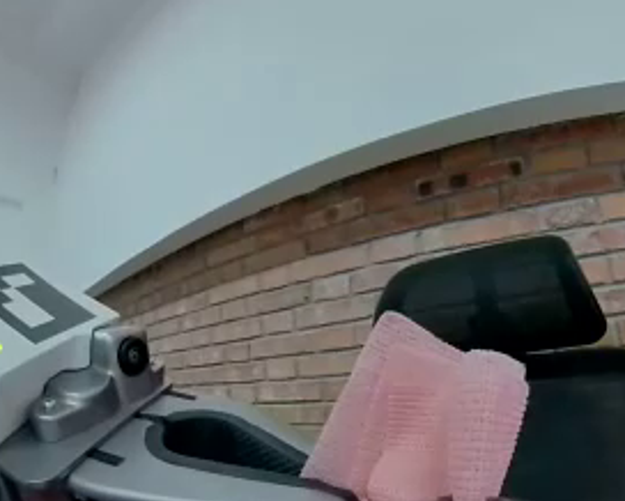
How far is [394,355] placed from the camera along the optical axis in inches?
5.31

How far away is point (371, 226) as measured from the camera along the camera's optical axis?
829mm

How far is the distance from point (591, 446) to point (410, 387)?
48.3 centimetres

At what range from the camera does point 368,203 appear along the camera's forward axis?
0.85m

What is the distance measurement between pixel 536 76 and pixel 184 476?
68.8cm

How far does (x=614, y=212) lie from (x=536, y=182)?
168 mm

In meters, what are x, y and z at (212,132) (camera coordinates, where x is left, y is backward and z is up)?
(0.287, -1.045, 0.327)

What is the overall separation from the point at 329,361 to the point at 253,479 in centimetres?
74.0

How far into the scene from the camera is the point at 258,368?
3.255 feet

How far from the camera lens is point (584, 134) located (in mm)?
550

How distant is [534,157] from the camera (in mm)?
610

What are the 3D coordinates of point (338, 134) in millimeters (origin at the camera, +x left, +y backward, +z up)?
(-45, -749, 241)

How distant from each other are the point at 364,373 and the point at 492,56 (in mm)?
662

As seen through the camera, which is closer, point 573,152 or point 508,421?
point 508,421

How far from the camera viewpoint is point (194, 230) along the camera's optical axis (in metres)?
1.12

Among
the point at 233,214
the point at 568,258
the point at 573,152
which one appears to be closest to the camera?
the point at 568,258

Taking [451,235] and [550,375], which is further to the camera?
[451,235]

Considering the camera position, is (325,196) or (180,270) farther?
(180,270)

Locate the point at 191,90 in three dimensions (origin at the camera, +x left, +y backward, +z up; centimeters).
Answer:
(40.2, -117.1, 50.1)

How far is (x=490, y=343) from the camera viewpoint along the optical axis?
473 mm

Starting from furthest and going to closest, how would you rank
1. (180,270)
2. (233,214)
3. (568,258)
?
(180,270) > (233,214) > (568,258)

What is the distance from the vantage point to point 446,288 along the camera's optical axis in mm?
525

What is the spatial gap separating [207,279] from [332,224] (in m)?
0.51
